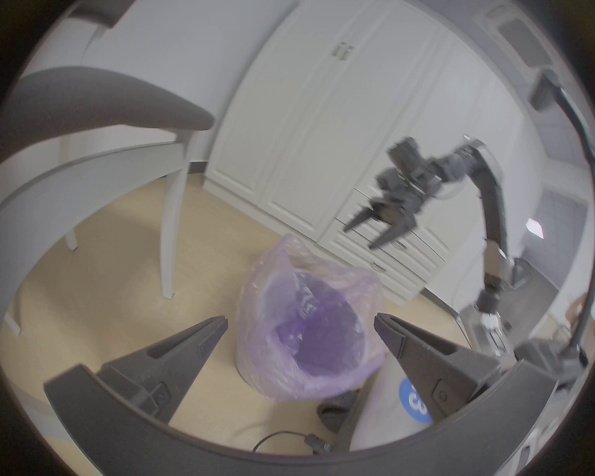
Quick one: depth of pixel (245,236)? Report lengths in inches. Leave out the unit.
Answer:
30.1
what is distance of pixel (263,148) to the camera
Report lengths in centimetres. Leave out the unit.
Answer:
75.7
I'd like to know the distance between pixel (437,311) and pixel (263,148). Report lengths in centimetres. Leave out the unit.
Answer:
217.2
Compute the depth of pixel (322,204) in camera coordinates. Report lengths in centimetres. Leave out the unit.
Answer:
81.8
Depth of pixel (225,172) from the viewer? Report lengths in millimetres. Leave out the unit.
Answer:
844
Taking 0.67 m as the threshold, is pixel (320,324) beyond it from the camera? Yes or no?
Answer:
no
